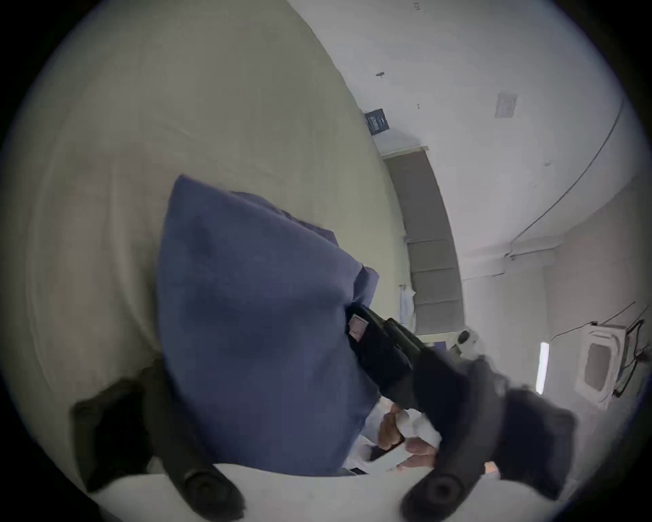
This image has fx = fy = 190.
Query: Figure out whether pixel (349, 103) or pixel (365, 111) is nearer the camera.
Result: pixel (349, 103)
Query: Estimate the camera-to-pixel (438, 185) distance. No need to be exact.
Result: ~96 cm
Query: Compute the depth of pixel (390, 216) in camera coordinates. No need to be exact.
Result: ~64 cm
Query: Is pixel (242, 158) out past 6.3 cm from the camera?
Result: yes
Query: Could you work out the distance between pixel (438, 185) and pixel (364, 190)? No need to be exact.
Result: ~87 cm
